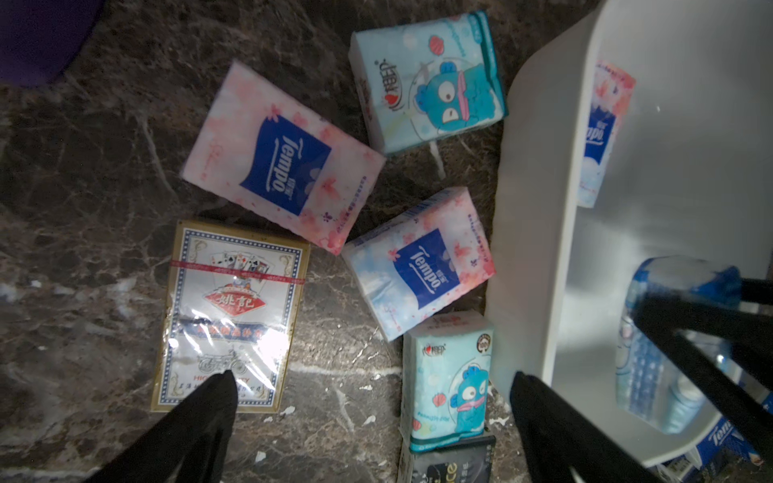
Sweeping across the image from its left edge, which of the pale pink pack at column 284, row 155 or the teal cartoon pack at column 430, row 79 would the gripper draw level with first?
the pale pink pack

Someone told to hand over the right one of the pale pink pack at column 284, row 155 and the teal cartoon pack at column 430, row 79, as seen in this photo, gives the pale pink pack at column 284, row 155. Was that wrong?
yes

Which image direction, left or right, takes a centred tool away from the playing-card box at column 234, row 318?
right

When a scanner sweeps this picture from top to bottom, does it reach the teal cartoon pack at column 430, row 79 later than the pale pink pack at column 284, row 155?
no

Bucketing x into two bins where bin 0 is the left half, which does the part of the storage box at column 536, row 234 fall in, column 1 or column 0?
column 1

